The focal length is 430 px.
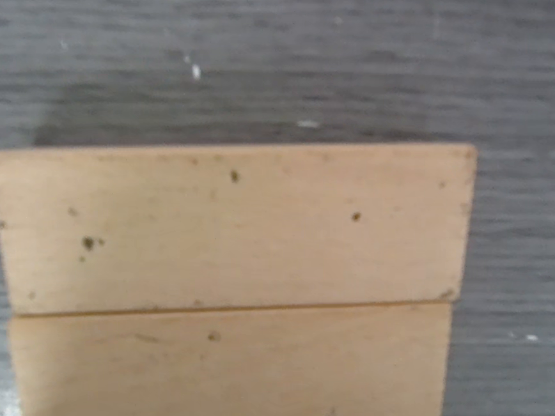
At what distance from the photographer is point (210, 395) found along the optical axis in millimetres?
67

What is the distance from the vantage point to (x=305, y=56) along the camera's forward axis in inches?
3.00

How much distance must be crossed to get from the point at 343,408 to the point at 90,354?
4.2 centimetres

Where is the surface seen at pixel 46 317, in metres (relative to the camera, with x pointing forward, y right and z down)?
(0.063, -0.035, 0.016)

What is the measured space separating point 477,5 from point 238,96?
4.3 cm

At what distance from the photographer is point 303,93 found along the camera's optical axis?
0.08 metres

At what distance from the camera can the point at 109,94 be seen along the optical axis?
74 mm

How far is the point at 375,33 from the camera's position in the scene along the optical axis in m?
0.08

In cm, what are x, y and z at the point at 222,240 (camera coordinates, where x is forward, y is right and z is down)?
(6.4, -0.8, 0.5)

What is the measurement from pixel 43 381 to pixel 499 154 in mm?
87

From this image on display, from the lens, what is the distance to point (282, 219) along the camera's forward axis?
6.4cm

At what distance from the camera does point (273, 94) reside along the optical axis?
7.7 centimetres

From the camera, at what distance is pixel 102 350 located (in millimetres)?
64

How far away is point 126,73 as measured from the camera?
0.243 feet

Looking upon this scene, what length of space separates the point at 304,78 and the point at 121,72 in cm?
3.1

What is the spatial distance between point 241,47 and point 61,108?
32 mm

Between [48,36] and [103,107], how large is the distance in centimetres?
1.3

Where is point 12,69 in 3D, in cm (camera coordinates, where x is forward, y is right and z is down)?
(7.2, -4.4, -2.1)
